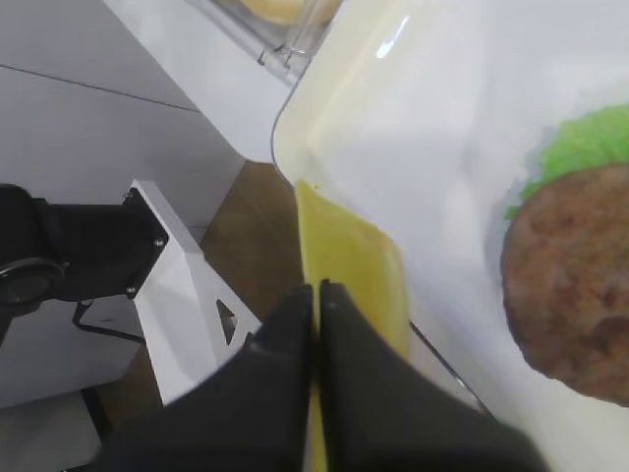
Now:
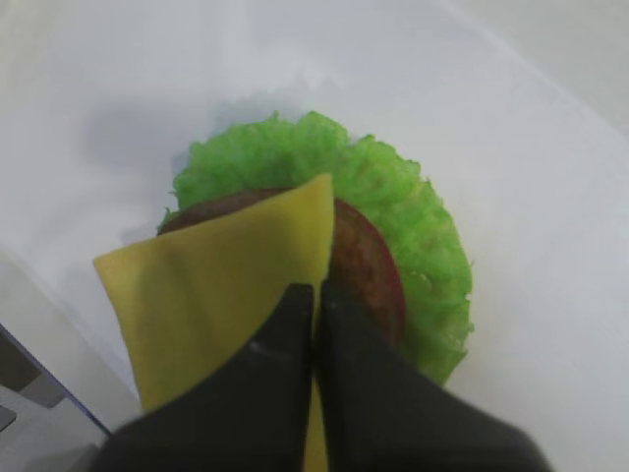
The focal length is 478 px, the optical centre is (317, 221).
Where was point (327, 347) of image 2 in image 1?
on the gripper
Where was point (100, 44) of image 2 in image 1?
[464, 44]
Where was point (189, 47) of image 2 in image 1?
[552, 42]
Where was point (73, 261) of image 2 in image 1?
[413, 221]
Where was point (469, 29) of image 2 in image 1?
out of view
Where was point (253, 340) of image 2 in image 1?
on the gripper
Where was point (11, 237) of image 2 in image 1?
[362, 199]
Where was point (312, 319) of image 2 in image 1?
on the gripper
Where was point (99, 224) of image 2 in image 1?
[442, 193]
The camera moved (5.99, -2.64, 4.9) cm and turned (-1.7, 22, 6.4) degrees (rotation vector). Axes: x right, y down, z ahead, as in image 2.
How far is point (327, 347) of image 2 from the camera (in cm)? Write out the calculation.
In image 1: it moves with the camera, so can't triangulate
Depth by eye ≈ 9.3 cm
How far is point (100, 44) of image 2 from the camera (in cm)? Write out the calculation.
In image 1: (464, 44)
Lens distortion: small
Without the rotation = (464, 44) rotated by (1.7, -22, -6.4) degrees = (256, 29)
Parallax in x = 256 − 100 = 156 px
Pixels from centre = 256 − 317 = -61 px
Depth = (focal length × move right − pixels from centre × move ahead) ÷ parallax = (478 × 5.99 − (-61) × 4.9) ÷ 156 = (2863.22 − (-298.9)) ÷ 156 = 3162.12 ÷ 156 = 20.3 cm
